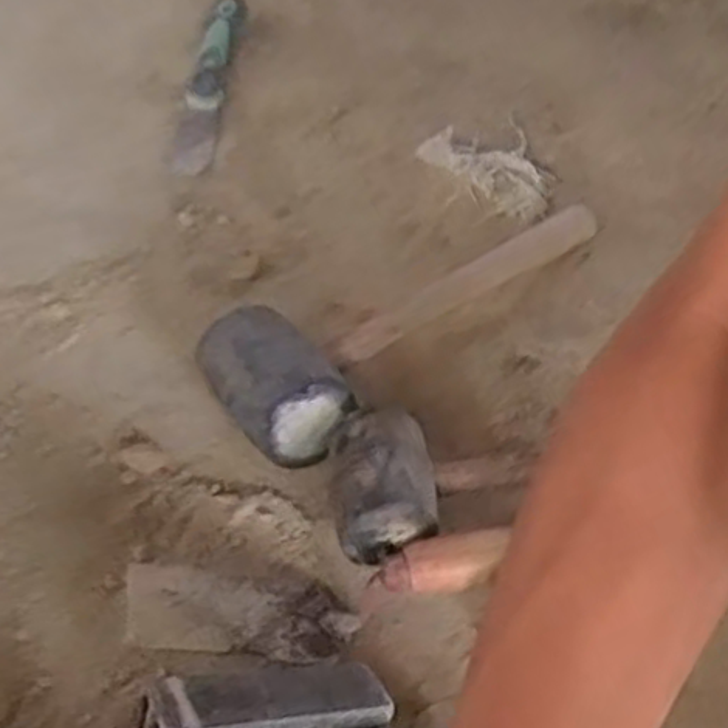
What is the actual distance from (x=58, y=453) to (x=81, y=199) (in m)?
0.230

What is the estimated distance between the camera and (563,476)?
0.306 meters

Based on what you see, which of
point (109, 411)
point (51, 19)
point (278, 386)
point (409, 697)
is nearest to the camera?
point (409, 697)

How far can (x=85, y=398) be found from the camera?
70.5cm

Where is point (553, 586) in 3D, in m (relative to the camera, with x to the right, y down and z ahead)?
(0.055, 0.064, 0.286)

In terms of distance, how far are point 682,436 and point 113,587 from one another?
0.410 meters

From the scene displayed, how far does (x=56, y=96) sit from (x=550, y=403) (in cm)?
46.7

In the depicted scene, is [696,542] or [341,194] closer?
[696,542]

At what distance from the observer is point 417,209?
802 millimetres

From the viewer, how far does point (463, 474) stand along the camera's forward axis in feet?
1.944

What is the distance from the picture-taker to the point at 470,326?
714 millimetres

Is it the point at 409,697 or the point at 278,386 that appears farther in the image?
the point at 278,386

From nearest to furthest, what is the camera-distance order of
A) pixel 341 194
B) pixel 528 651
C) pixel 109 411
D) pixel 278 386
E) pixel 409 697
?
pixel 528 651
pixel 409 697
pixel 278 386
pixel 109 411
pixel 341 194

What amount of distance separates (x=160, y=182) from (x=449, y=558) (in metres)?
0.416

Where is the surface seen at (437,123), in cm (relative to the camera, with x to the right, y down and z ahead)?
(6.1, -18.4, 83.7)

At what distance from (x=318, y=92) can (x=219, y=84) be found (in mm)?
78

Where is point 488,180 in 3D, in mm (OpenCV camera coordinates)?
(96, -135, 795)

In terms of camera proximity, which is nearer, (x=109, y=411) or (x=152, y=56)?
(x=109, y=411)

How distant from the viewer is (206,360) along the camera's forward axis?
0.649 meters

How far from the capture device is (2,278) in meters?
0.761

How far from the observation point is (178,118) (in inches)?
33.65

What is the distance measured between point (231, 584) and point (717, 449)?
0.346 meters

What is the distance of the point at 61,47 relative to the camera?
2.972 ft
